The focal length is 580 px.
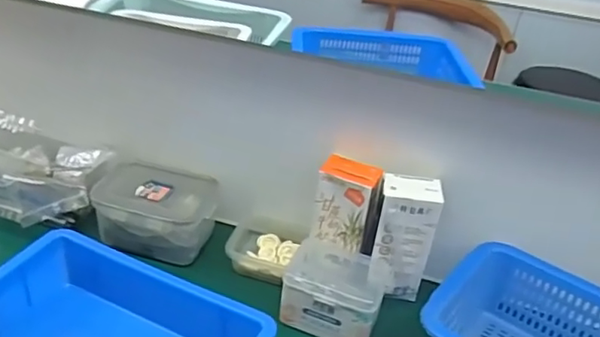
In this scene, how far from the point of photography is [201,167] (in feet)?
2.188

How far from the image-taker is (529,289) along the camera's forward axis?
56.9 cm

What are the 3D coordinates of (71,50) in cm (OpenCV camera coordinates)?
(-31.5, -16.1, 78.9)

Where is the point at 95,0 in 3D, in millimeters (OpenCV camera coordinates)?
(-344, -281, 970)

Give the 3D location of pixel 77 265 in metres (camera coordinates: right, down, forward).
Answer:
(-0.217, 0.095, 0.544)

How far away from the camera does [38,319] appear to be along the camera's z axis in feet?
1.698

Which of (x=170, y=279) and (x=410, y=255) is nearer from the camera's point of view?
(x=170, y=279)

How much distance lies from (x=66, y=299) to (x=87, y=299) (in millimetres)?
20

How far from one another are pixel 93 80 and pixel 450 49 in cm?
56.9

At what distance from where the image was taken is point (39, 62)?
0.777 m

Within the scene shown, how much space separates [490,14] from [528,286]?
1261mm

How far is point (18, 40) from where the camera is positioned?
0.760 m

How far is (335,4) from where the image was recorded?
1967mm

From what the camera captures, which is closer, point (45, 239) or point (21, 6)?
point (45, 239)

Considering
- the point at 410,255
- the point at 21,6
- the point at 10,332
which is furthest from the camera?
the point at 21,6

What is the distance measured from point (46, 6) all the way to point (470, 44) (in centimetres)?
131.9

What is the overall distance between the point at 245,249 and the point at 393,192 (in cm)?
18.6

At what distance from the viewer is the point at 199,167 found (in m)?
0.666

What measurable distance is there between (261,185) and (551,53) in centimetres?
144.4

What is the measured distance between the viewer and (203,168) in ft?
2.187

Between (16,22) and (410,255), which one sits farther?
(16,22)

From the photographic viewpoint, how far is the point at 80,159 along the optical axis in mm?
647

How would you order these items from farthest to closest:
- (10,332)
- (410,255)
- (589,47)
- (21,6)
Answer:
(589,47) → (21,6) → (410,255) → (10,332)
